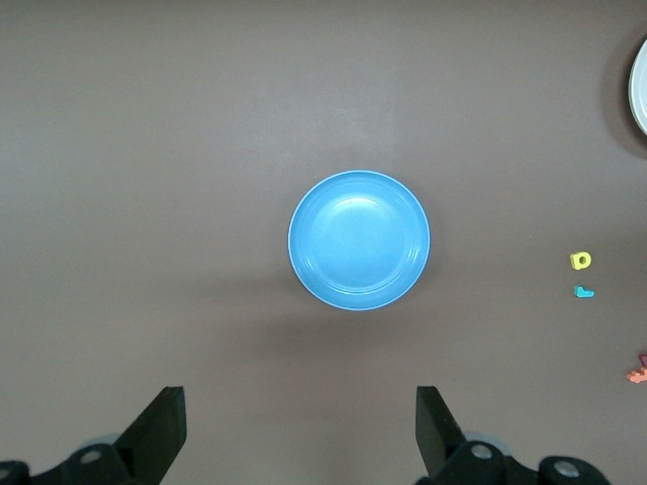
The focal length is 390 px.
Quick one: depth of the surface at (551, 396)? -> Looks like 23.8 in.
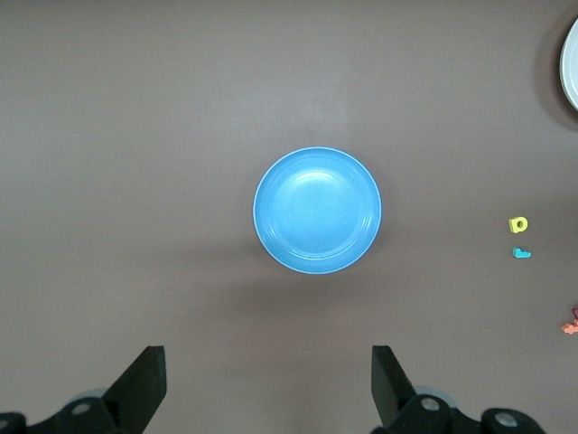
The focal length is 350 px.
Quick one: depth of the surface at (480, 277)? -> Looks like 22.9 in.
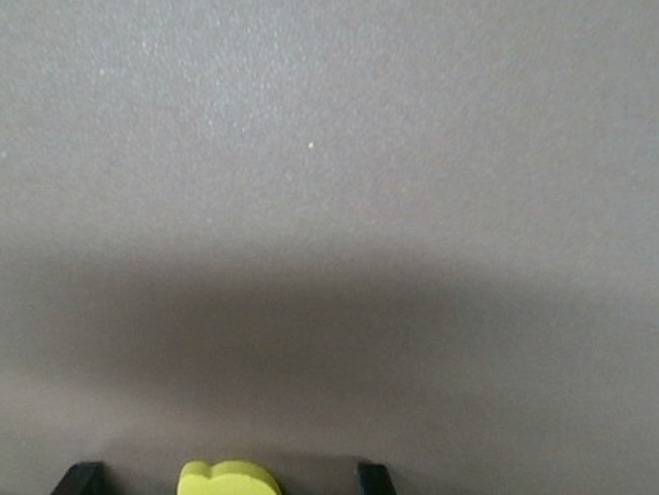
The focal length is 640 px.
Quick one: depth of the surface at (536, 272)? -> Looks like 6.0 in.
